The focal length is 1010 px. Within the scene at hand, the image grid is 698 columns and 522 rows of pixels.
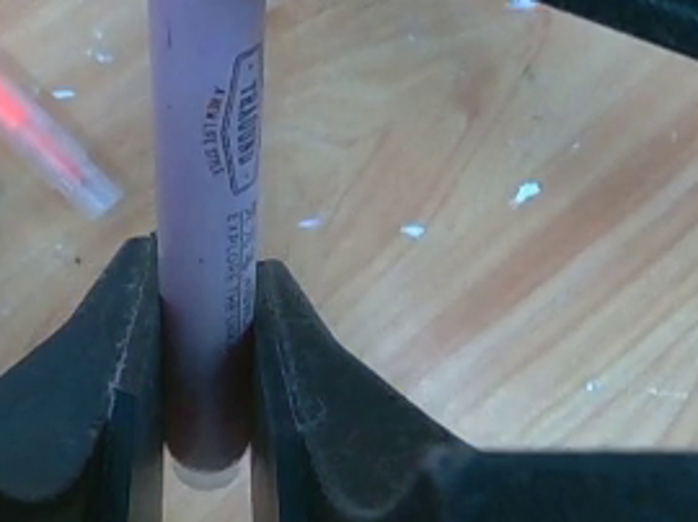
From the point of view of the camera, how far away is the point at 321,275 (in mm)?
200

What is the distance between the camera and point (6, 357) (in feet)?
0.595

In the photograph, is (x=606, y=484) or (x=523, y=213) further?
(x=523, y=213)

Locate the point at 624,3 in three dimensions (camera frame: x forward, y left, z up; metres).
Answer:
(0.074, -0.020, 0.019)

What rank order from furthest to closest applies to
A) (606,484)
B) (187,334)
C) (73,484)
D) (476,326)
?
(476,326)
(187,334)
(73,484)
(606,484)

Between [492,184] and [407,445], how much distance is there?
0.136 metres

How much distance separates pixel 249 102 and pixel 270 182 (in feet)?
0.322

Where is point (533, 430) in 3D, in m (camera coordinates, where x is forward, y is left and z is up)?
(0.208, -0.035, -0.032)

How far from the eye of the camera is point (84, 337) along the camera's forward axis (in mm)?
106

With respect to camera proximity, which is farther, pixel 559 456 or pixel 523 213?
pixel 523 213

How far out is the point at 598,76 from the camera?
0.223m

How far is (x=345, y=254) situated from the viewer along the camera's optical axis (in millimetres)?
202

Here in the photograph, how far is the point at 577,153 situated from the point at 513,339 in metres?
0.042

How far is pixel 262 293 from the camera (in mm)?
123

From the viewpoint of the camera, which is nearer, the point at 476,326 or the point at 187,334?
the point at 187,334

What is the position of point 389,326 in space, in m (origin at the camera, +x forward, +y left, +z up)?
(0.202, -0.007, -0.012)

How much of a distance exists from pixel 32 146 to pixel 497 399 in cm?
10.2

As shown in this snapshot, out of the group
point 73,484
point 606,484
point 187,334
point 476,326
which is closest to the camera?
point 606,484

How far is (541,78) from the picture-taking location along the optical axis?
219 millimetres

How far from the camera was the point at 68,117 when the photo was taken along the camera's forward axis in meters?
0.190

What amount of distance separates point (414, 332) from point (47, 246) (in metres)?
0.073

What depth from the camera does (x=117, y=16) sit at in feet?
0.641
